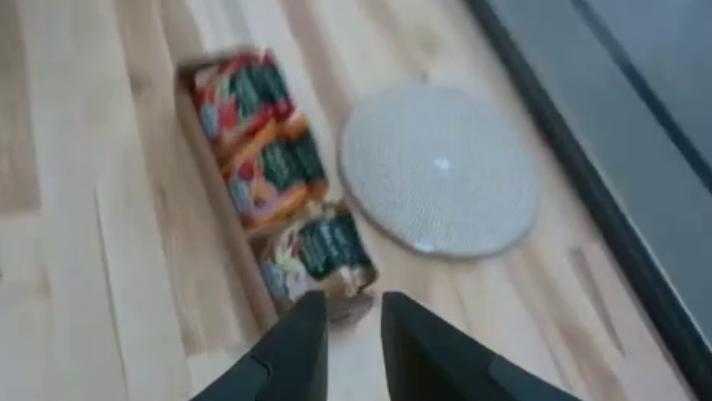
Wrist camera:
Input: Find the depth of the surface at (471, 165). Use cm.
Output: 50.5 cm
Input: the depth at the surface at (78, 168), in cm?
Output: 40.9 cm
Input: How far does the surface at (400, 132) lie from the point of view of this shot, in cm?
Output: 50.4 cm
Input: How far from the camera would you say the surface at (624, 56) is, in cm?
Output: 210.4 cm
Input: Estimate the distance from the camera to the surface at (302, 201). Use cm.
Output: 37.4 cm
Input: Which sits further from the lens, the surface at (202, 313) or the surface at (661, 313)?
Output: the surface at (661, 313)
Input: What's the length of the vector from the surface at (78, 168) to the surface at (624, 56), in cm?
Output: 218.8 cm
